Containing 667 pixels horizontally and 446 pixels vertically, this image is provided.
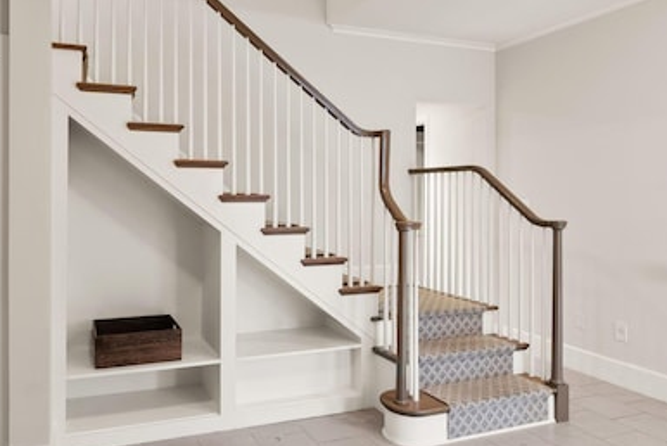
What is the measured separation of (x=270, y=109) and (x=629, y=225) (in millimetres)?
2740

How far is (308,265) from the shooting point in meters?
3.29

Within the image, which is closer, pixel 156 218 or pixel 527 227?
pixel 156 218

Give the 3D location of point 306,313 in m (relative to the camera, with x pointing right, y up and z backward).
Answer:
(-0.22, -0.68, -3.93)

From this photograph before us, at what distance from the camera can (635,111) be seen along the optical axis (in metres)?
4.03

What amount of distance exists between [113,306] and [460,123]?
3.67 m

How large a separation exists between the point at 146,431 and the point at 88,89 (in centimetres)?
192

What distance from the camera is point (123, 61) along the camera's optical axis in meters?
3.31

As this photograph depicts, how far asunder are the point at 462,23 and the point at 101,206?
3199 mm

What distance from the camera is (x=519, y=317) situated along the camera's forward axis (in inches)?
149

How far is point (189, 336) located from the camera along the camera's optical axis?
3.46m

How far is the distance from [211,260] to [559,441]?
7.39 feet

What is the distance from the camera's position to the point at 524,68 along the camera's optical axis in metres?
4.81

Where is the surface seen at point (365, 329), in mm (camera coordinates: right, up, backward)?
(184, -691, -3479)

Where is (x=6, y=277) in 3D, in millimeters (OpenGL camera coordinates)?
(-1580, -266, -2275)

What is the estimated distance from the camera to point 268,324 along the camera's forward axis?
12.5 feet

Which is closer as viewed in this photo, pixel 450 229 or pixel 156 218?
pixel 156 218

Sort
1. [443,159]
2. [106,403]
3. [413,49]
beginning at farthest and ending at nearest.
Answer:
[443,159]
[413,49]
[106,403]

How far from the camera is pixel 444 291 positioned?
4.41 metres

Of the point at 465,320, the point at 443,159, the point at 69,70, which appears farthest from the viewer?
the point at 443,159

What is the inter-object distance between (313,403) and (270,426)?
1.05 ft

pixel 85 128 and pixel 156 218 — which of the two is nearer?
pixel 85 128

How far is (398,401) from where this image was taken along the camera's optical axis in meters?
3.07
